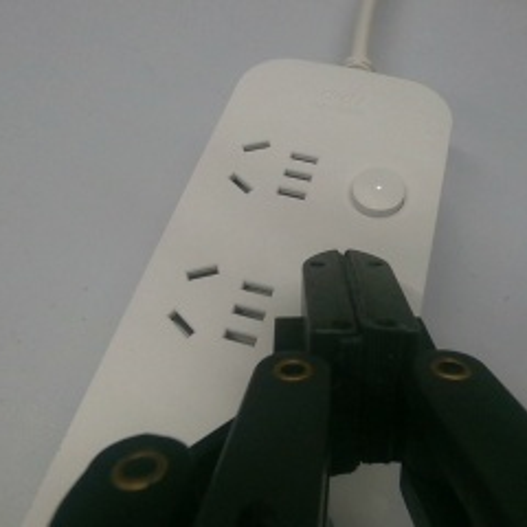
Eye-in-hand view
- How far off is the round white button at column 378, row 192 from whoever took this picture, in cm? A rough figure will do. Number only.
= 13
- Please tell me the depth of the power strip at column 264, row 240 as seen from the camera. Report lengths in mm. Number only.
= 120
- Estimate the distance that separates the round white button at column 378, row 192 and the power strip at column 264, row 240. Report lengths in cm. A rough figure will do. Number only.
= 3
